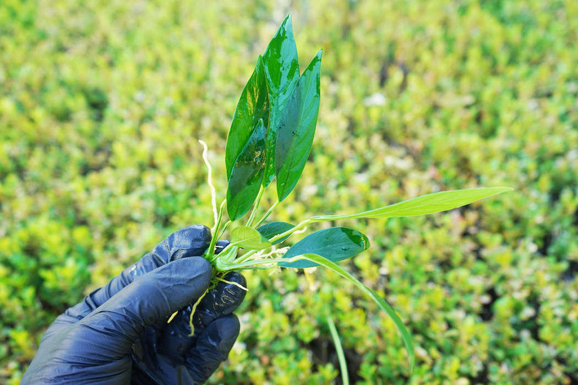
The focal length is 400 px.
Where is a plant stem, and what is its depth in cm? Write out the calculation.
Position in the image: (258, 263)
Opposite edges: (215, 268), (313, 260)
Size in pixels = sqrt((313 - 215)**2 + (268 - 260)**2) = 98 px
Real size ~ 4.5 cm
Distance = focal length * real size / size in pixels = 400 * 4.5 / 98 = 18.4 cm
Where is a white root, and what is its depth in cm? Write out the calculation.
Position in the image: (210, 184)
Opposite edges: (203, 141), (214, 232)
Size in pixels = sqrt((214 - 203)**2 + (232 - 141)**2) = 92 px
Real size ~ 4.5 cm
Distance = focal length * real size / size in pixels = 400 * 4.5 / 92 = 19.6 cm
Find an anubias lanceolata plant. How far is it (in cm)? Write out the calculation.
Position in the image: (284, 162)
Opposite edges: (250, 78), (412, 370)
Size in pixels = sqrt((412 - 250)**2 + (370 - 78)**2) = 334 px
Real size ~ 14.6 cm
Distance = focal length * real size / size in pixels = 400 * 14.6 / 334 = 17.5 cm
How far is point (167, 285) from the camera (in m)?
0.196
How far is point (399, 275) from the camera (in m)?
0.276
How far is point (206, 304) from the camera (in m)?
0.223
